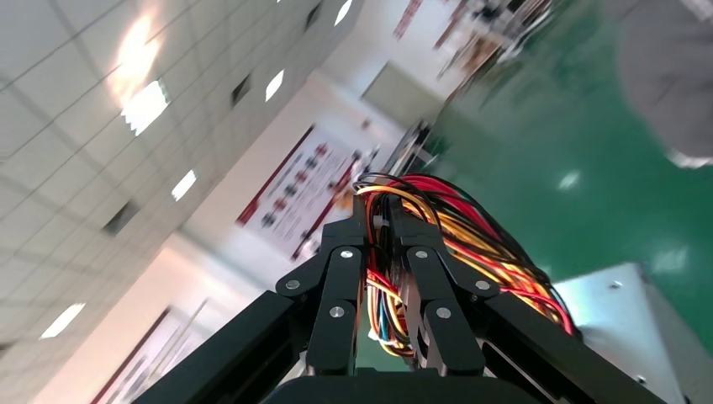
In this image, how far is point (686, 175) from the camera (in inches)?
70.51

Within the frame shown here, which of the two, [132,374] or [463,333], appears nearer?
[463,333]

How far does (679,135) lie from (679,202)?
1.898ft

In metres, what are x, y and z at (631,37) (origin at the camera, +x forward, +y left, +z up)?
(1.296, -0.981, 0.601)

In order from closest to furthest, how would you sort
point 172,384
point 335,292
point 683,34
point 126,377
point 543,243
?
point 172,384, point 335,292, point 683,34, point 543,243, point 126,377

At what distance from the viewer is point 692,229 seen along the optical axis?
5.296 ft

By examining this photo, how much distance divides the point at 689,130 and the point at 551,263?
1.10 metres

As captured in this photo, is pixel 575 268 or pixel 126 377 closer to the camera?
pixel 575 268

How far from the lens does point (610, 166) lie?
2280 millimetres

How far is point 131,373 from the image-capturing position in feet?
20.67

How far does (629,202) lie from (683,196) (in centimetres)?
25.6

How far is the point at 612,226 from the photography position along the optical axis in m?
1.99

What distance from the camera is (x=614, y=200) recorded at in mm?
2082

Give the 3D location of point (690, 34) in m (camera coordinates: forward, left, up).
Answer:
(1.122, -1.029, 0.528)

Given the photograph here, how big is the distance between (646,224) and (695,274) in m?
0.39

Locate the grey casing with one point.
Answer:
[622,328]

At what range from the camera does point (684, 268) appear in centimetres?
154.4

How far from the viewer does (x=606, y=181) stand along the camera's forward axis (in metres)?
2.22
